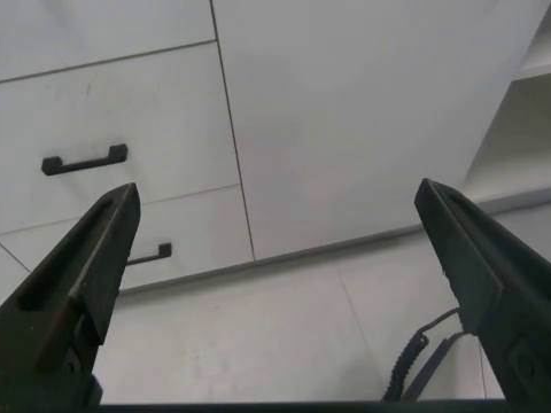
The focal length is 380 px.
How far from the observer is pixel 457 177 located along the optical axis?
2.186ft

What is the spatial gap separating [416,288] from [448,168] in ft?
0.914

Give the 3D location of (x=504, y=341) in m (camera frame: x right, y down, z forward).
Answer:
(0.052, 0.030, 0.087)

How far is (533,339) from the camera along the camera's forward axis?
0.078 m

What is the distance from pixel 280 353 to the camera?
716 mm

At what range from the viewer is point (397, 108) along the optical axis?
0.520 metres

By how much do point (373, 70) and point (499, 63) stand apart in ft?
0.582

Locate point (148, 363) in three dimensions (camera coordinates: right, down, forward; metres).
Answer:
(-0.245, 0.302, 0.704)

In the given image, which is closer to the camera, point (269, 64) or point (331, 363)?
point (269, 64)

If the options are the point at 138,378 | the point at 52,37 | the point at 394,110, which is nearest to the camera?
the point at 52,37

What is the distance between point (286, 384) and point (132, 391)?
285 millimetres

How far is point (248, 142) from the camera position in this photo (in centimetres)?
50.4

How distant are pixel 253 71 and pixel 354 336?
0.539m

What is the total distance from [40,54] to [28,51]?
0.011m

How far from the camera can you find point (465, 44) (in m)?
0.471

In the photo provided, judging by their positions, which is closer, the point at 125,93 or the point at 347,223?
the point at 125,93

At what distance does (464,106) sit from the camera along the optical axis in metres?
0.546

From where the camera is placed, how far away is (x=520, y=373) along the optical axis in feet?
0.267

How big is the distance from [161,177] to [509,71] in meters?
0.492

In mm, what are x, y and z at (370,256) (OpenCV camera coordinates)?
(207, 109, 838)

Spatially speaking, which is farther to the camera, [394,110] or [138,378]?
[138,378]

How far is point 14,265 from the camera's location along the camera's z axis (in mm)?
575

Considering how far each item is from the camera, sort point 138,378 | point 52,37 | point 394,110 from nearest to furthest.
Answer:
point 52,37 → point 394,110 → point 138,378
